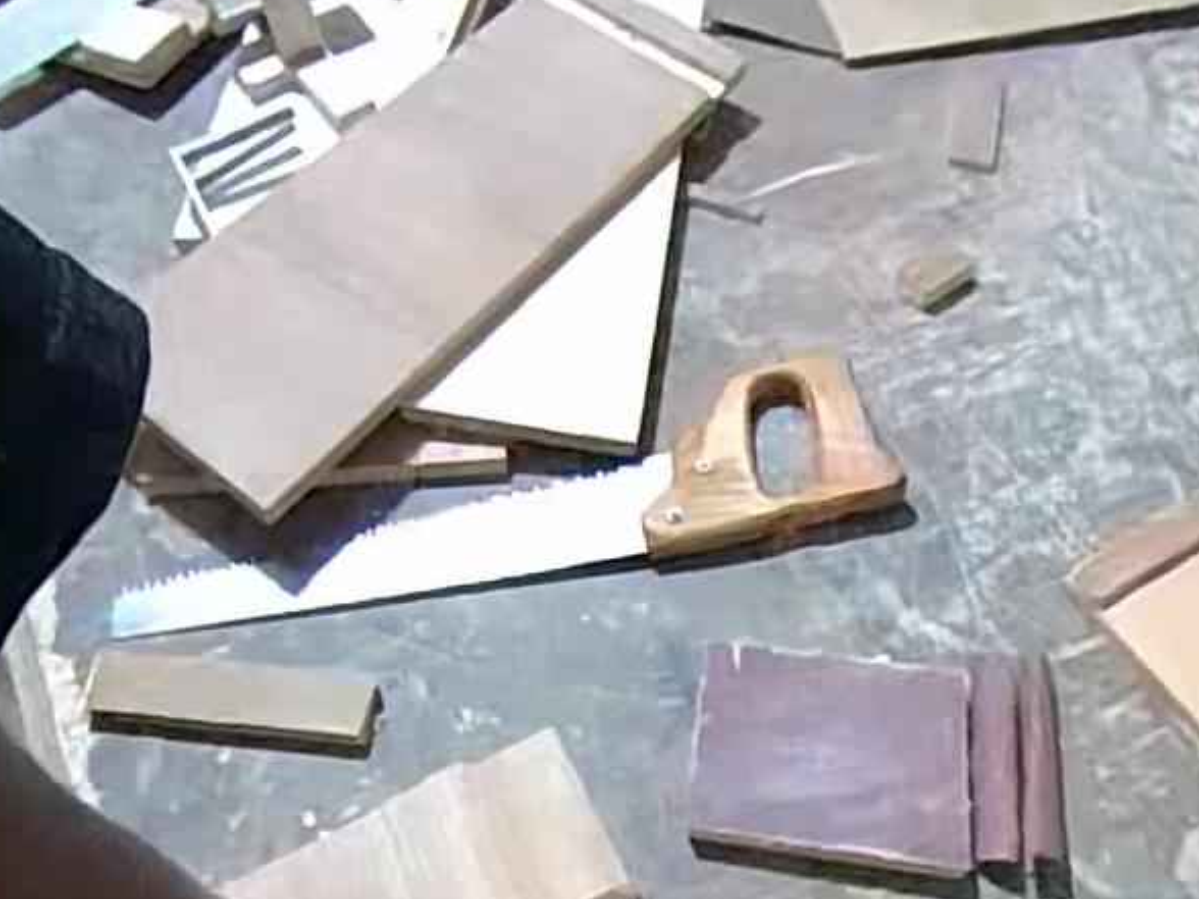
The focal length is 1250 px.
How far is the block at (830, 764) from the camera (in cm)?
59.6
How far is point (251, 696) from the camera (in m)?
0.631
